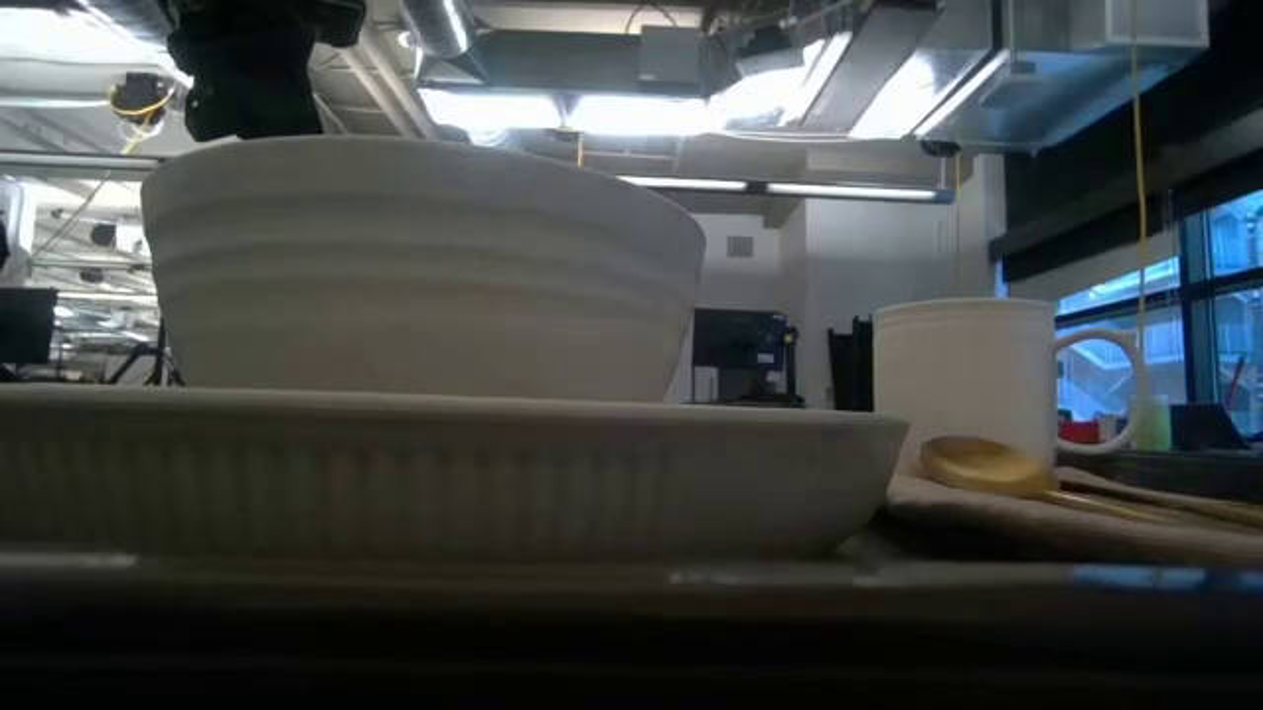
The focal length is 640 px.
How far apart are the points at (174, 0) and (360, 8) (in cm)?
10.1
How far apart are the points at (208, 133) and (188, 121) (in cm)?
1.8
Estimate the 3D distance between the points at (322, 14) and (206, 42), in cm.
6.8
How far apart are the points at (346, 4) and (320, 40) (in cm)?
5.1
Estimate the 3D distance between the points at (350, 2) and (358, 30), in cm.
2.7
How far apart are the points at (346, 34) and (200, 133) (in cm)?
11.3
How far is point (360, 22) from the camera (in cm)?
41.3
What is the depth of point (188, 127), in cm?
42.0
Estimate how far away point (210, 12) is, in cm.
34.3
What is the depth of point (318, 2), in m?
0.389
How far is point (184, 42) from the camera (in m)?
0.358
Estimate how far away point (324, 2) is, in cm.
39.0
